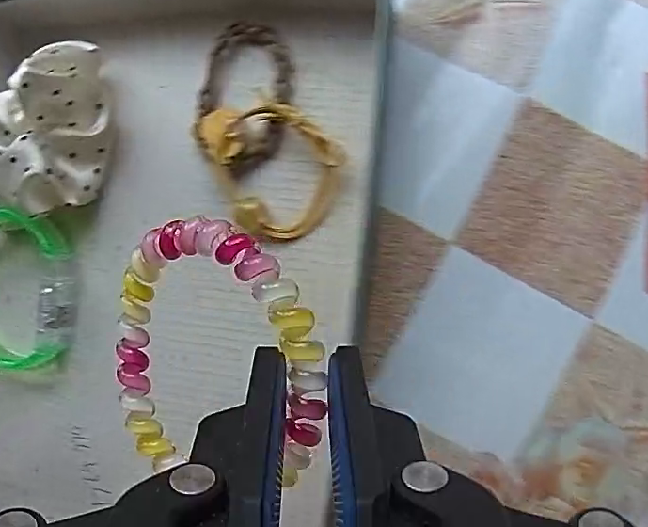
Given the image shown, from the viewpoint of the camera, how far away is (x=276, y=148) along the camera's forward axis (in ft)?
0.76

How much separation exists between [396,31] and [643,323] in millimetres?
156

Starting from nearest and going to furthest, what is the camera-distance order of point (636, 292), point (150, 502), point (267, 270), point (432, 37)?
1. point (150, 502)
2. point (267, 270)
3. point (636, 292)
4. point (432, 37)

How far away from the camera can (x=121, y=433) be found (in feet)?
0.78

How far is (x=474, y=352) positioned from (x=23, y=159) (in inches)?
7.82

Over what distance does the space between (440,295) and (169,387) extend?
11.7cm

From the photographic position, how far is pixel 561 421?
0.20m

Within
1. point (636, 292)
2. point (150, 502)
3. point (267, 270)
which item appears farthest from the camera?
point (636, 292)

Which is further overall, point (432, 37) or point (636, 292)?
point (432, 37)

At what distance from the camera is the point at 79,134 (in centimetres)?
22.2

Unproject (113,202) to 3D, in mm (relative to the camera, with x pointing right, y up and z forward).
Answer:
(-94, 26, 246)

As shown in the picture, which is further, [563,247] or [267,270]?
[563,247]

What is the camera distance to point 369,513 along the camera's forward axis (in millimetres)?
75

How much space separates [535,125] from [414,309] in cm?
8.7

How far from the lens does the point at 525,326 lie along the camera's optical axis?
8.25 inches

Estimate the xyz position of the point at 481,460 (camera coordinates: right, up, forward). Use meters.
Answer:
(0.061, -0.077, 0.209)

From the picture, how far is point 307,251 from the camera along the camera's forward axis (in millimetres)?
226

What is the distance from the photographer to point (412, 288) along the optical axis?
221 millimetres

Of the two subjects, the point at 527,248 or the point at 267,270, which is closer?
the point at 267,270

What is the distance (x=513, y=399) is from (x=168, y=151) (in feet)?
0.57

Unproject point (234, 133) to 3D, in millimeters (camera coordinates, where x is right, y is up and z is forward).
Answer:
(-35, 51, 222)

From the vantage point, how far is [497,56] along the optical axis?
0.717 ft

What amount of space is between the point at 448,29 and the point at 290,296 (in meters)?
0.16
